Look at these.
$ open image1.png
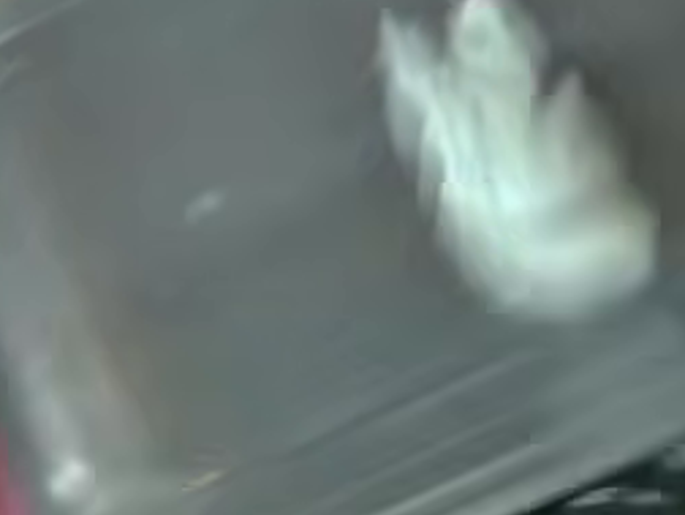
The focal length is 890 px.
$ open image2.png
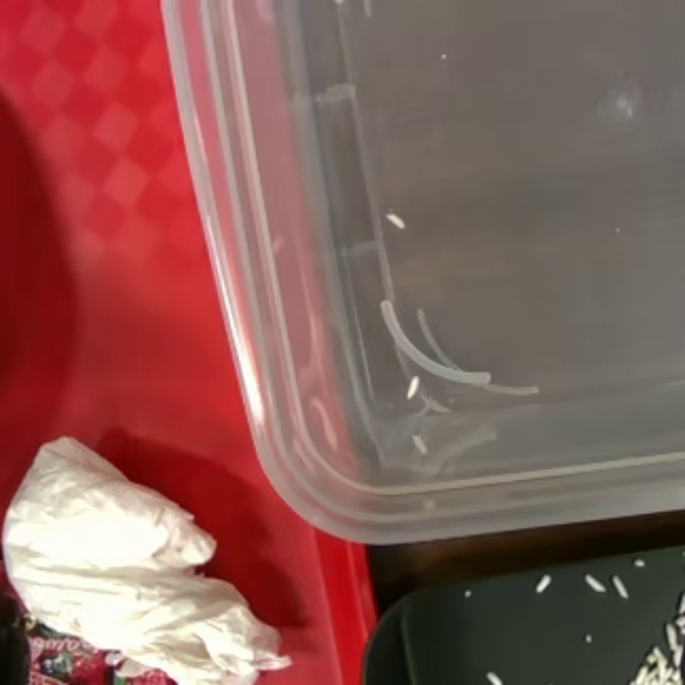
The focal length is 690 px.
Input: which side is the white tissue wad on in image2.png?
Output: left
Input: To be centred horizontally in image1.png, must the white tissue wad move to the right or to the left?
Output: left
